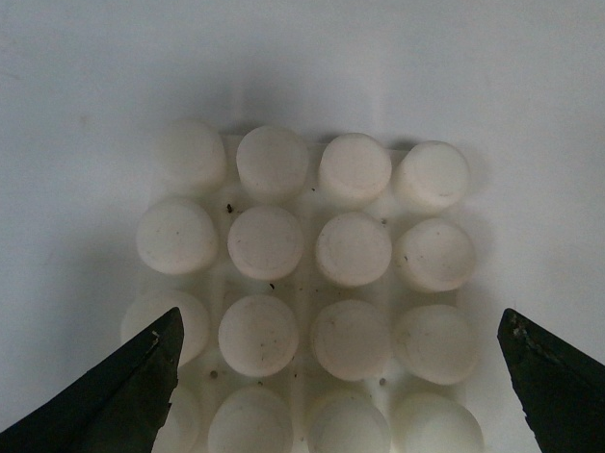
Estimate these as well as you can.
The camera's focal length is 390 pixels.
Out of the spot at pixel column 322, row 249 and the spot at pixel column 205, row 117, closest to the camera is the spot at pixel column 322, row 249.
Measured from the camera, the spot at pixel column 140, row 22 is 0.185 metres away.
distance from the spot at pixel column 217, row 398 to the spot at pixel column 514, row 62 is roughly 0.211 metres
The depth of the spot at pixel column 175, row 30 is 0.185 metres.
The spot at pixel column 261, row 157 and the spot at pixel column 514, row 62 differ in depth, and the closer of them is the spot at pixel column 261, row 157.
The distance from the camera to the spot at pixel column 217, row 398 is 0.137 metres.
The spot at pixel column 205, row 117 lies at a distance from the spot at pixel column 140, row 22 of about 0.060 metres.
